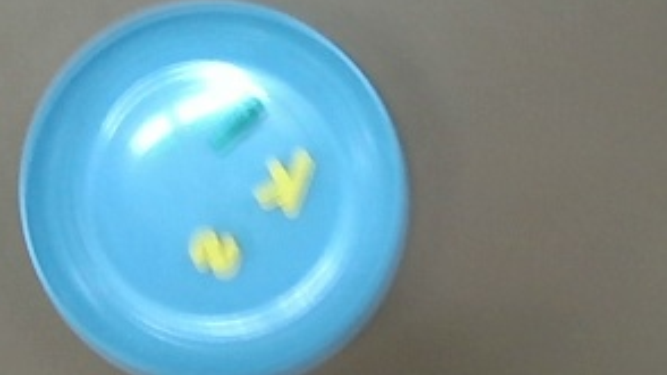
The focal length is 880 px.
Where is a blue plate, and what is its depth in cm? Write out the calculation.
Location: (214, 180)
Edge pixels: (126, 21), (301, 370)
Apparent span = √((301 - 126)² + (370 - 21)²) = 390 px
Real span ≈ 20.1 cm
Distance from the camera = focal length × real span / apparent span = 880 × 20.1 / 390 = 45.4 cm
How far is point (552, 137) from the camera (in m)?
0.47
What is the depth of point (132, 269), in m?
0.47
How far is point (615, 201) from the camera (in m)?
0.47
